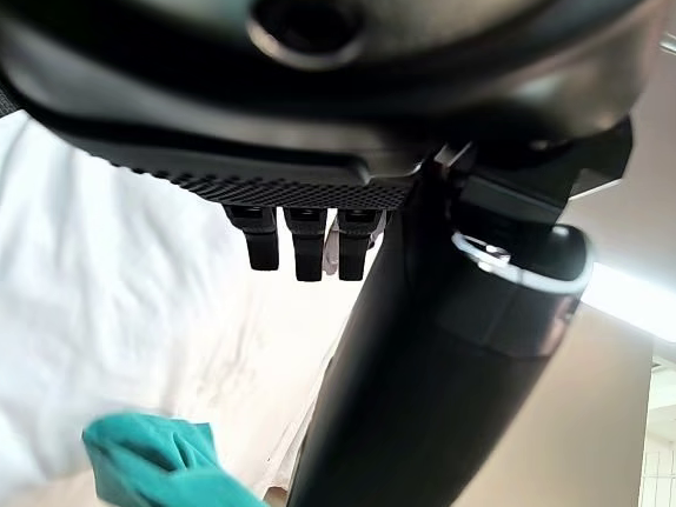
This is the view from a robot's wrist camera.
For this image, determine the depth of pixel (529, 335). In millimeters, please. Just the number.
64
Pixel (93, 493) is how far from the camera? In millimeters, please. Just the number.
305
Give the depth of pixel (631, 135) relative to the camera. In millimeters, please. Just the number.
66
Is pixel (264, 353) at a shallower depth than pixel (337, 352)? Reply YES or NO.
NO
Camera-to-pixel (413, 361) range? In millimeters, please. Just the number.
70
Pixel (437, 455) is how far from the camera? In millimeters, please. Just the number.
76
